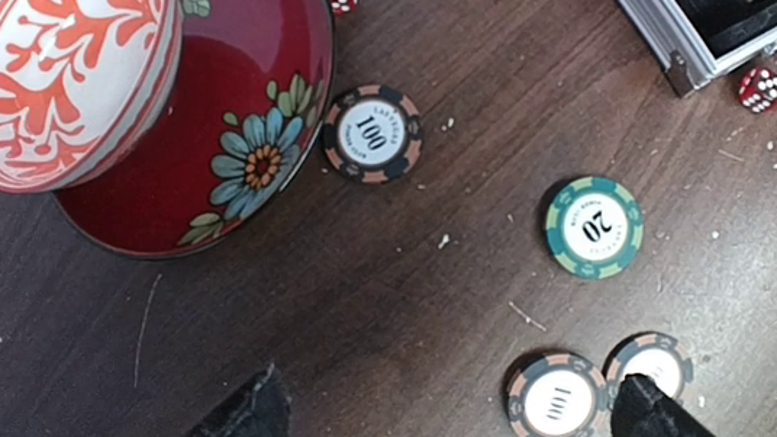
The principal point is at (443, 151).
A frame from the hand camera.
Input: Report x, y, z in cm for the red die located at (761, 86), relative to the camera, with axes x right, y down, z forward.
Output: 14.4, -2.9, 18.8
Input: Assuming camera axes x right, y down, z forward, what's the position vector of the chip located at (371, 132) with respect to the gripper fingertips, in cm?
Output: -3.0, -6.0, 9.9
